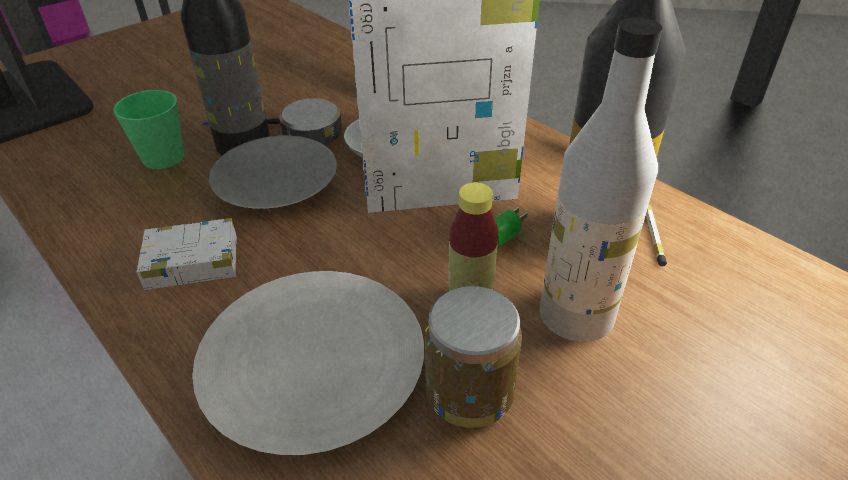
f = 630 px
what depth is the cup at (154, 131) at approximately 31.6 inches
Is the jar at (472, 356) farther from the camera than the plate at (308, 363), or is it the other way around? the plate
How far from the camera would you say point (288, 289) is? approximately 25.8 inches
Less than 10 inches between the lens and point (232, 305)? no
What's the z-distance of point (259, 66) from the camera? approximately 42.1 inches
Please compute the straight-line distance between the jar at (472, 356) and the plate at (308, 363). approximately 7.4 inches
